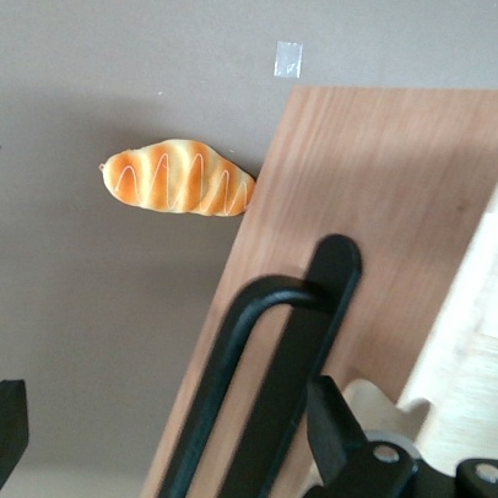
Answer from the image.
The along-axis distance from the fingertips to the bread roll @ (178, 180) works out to 0.23 metres.
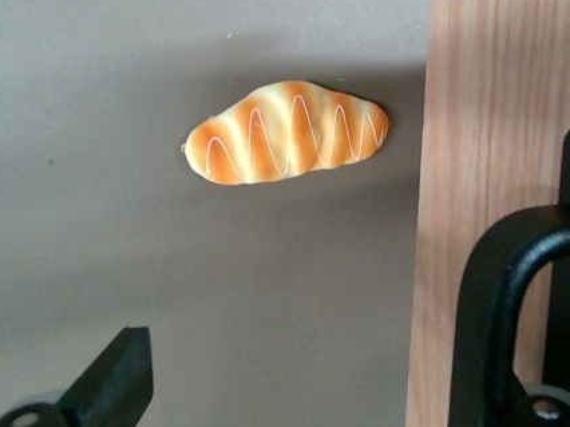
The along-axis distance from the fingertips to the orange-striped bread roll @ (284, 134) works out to 0.17 metres.
